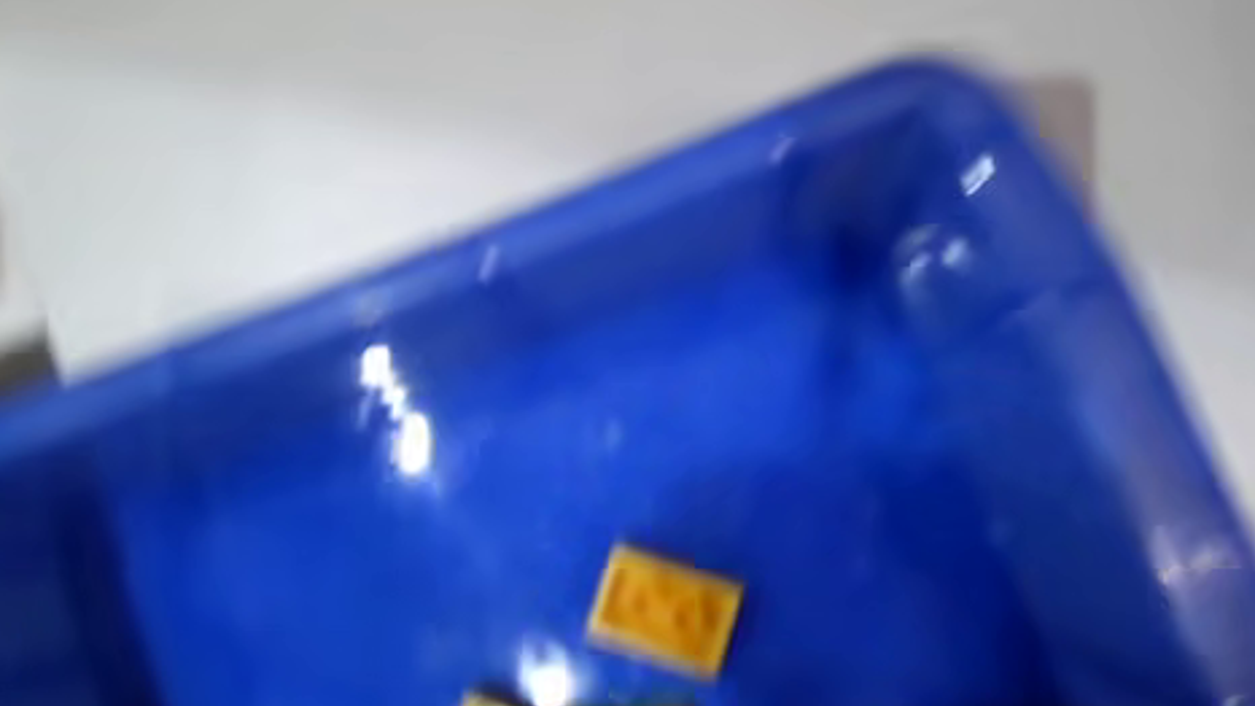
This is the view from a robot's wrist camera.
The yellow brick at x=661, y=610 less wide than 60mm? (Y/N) Y.
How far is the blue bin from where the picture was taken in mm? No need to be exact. 203
